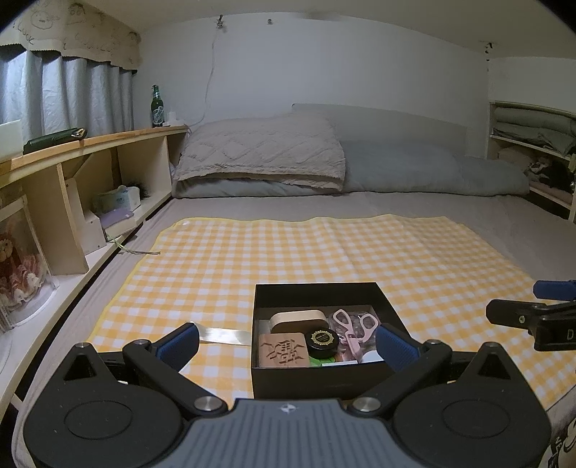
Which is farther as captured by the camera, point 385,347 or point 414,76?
point 414,76

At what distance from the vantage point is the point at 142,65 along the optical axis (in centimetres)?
98.5

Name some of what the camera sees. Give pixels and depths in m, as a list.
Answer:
- shiny flat wrapper (224, 336): 0.373 m
- carved wooden block (283, 353): 0.320 m
- round black tin (322, 341): 0.345 m
- black open box (316, 378): 0.258 m
- green bottle (157, 107): 1.072 m
- beige oval case (297, 320): 0.364 m

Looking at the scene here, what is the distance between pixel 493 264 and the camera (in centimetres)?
55.9

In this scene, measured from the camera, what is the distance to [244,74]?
110.1cm

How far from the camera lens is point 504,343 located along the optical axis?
1.075ft

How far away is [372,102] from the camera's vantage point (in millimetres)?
1212

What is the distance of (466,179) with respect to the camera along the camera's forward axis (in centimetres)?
111.2

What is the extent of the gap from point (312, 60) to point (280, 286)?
1.285 meters

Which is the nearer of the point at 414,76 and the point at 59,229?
the point at 59,229

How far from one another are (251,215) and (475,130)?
5.244 ft

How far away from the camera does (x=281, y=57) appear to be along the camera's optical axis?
107.3cm

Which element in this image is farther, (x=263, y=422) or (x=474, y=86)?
(x=474, y=86)

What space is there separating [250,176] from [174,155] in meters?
0.439

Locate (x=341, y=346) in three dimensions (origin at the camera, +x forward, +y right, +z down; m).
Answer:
(0.348, 0.075, 0.115)

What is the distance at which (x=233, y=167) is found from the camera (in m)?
0.968

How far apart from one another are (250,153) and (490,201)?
115.9 centimetres

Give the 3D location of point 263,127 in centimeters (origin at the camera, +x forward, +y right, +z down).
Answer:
(101.8, -9.7, -56.4)
